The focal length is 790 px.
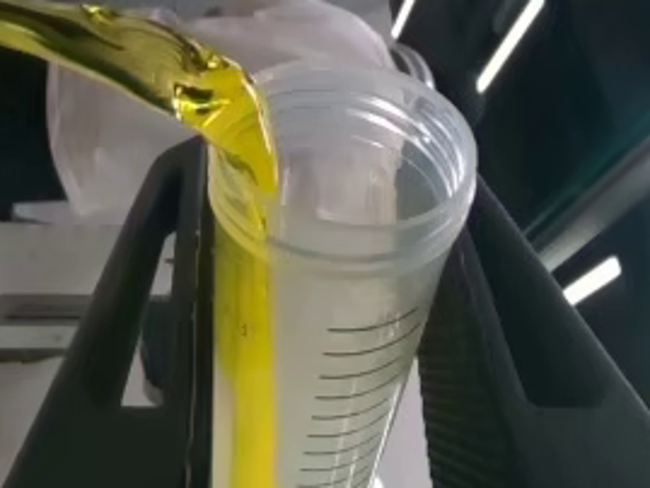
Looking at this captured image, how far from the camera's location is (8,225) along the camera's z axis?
1.896 meters

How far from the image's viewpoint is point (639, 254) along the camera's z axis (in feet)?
14.442

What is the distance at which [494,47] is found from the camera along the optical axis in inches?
206.97

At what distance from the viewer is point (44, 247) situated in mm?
1887

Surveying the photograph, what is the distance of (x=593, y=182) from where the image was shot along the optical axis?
4139 millimetres

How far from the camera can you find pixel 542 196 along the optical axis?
484.0 cm

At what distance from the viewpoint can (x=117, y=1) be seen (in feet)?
10.474

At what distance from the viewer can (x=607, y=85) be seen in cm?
407.8

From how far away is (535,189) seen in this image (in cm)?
496.1
